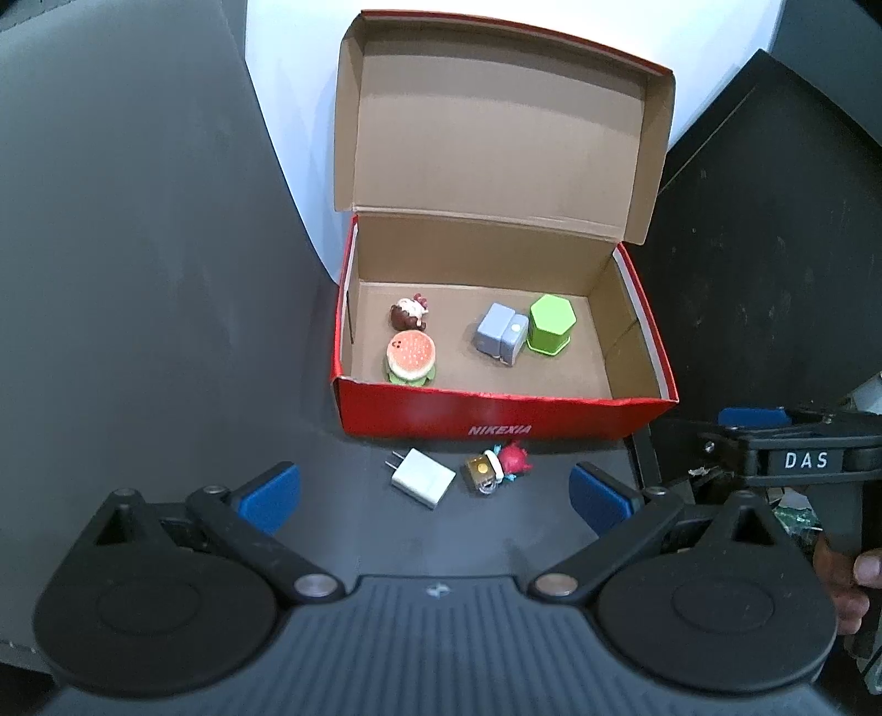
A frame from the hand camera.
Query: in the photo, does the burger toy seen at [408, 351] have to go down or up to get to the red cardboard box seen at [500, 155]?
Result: Up
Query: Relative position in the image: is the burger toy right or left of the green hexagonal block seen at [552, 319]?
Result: Left
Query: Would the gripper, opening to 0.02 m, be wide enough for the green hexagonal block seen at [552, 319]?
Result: Nope
